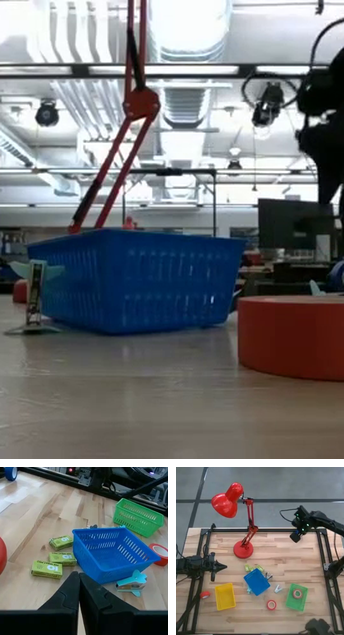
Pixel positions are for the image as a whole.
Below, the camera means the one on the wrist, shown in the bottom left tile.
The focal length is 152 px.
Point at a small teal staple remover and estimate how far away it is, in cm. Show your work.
Location: (131, 582)
Endpoints: (128, 591), (134, 570)
Span in the image = √((134 − 128)² + (591 − 570)²) = 22 px
Actual span ≈ 4.7 cm
Distance from the camera = focal length × actual span / span in the image = 152 × 4.7 / 22 = 32.5 cm
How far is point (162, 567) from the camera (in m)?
0.417
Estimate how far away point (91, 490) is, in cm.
75.2
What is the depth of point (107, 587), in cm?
31.7
